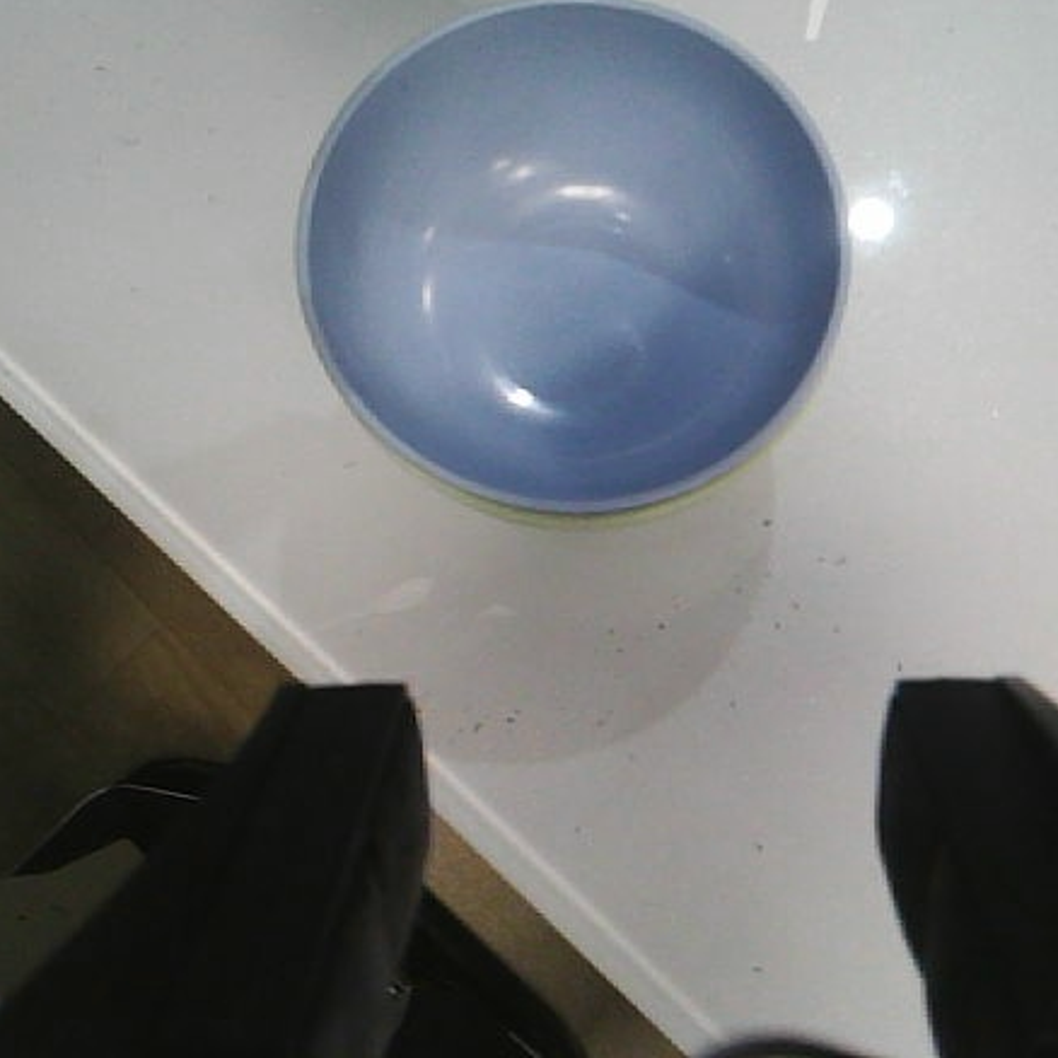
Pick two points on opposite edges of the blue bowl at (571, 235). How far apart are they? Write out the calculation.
True span ~ 13.4 cm
Edge pixels: (300, 286), (840, 226)
Apparent span = sqrt((840 - 300)**2 + (286 - 226)**2) = 543 px
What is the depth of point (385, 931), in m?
0.10
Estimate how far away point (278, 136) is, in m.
0.39
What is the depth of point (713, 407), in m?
0.32
